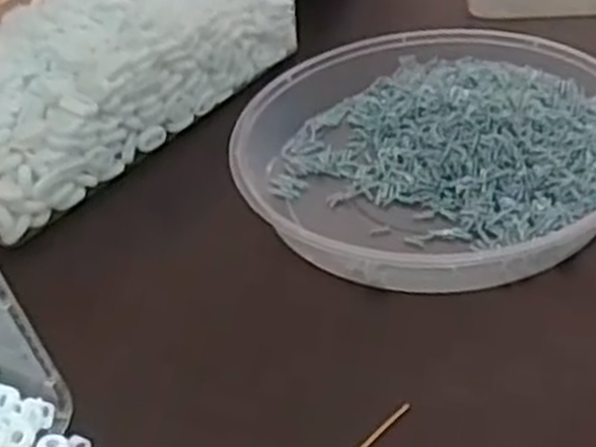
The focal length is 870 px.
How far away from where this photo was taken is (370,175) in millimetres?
522

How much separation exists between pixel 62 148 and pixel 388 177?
19.6 cm

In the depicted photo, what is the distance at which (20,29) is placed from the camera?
0.604 meters

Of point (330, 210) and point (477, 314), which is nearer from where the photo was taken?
point (477, 314)

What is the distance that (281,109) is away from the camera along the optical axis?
586 millimetres

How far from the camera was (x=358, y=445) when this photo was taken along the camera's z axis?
14.73 inches

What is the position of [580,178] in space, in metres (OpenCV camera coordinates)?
(0.157, -0.025, 0.473)

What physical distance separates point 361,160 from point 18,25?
0.853 ft

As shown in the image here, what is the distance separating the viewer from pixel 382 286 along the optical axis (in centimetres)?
44.7

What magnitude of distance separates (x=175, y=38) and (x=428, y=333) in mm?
266

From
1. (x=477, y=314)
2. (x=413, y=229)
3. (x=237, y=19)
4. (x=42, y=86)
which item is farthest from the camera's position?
(x=237, y=19)

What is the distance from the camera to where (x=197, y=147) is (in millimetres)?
598

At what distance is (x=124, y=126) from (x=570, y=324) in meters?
0.301

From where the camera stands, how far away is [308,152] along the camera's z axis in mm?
549

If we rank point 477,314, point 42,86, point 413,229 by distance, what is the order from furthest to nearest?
point 42,86 > point 413,229 > point 477,314

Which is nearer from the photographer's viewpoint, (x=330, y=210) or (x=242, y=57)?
(x=330, y=210)

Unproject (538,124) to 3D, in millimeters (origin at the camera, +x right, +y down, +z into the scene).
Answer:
(140, -57, 494)

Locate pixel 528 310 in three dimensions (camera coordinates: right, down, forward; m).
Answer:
(0.115, 0.043, 0.426)

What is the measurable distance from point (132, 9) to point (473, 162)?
251 mm

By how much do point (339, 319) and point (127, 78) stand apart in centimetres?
21.3

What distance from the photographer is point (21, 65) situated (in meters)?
0.574

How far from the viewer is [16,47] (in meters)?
0.590
